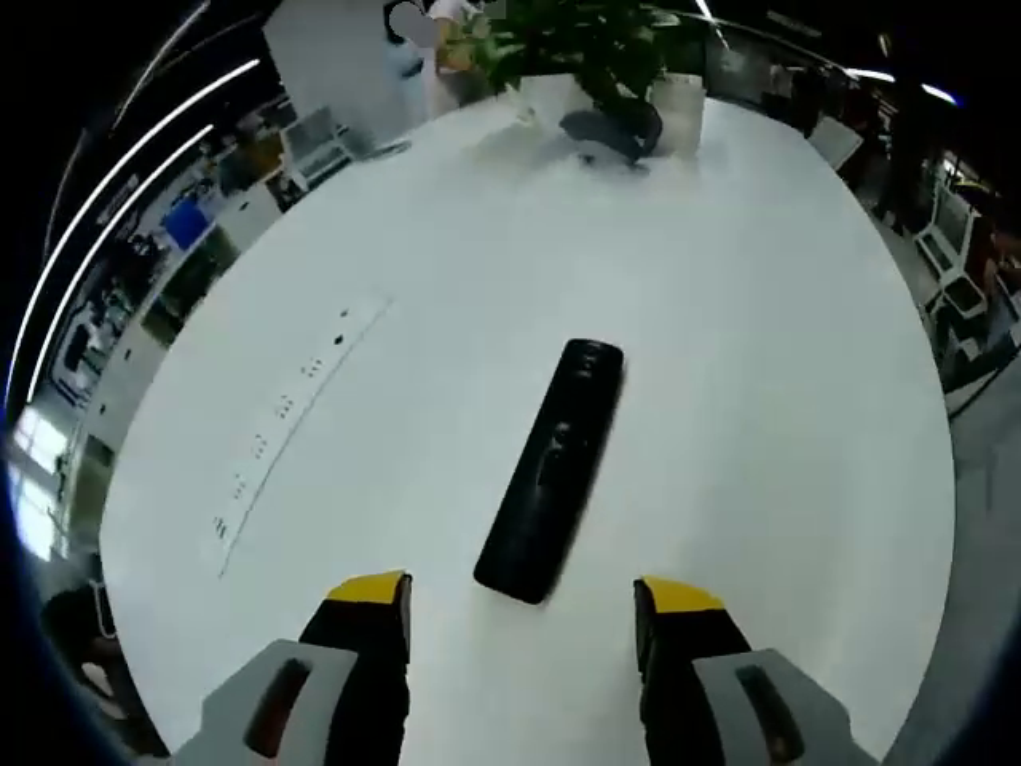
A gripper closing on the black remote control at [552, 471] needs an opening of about 4 centimeters.
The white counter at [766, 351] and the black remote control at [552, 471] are 18 centimeters apart.
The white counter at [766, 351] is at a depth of 20 centimeters.
